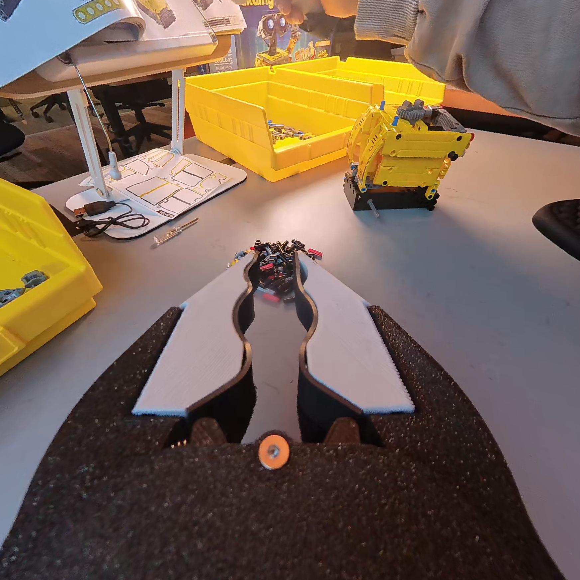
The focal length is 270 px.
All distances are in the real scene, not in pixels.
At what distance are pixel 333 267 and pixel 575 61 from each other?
234 mm

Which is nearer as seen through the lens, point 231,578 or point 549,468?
point 231,578

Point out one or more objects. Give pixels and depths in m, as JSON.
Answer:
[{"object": "white stand", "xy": [82, 129], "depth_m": 0.278}, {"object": "desk", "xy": [463, 309], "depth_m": 0.242}]

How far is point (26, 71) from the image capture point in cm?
18.3

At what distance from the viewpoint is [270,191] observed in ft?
1.288

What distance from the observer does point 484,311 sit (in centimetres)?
24.1

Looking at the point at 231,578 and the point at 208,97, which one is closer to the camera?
the point at 231,578

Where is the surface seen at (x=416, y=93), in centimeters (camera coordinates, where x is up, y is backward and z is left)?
(41.9, -56.4, -26.8)

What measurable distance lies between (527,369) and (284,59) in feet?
2.318

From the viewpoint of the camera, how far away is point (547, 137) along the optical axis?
1.832 ft

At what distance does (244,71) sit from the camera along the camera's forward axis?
528 mm

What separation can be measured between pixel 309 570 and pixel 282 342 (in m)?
0.178

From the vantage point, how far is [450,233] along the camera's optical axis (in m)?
0.321

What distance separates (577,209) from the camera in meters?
0.320

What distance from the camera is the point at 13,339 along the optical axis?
6.88 inches

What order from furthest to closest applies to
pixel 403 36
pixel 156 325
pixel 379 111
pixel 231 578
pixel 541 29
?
pixel 379 111 → pixel 403 36 → pixel 541 29 → pixel 156 325 → pixel 231 578

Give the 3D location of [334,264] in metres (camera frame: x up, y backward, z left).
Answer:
(0.028, -0.283, -0.046)

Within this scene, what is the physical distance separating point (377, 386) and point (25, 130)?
4302 mm
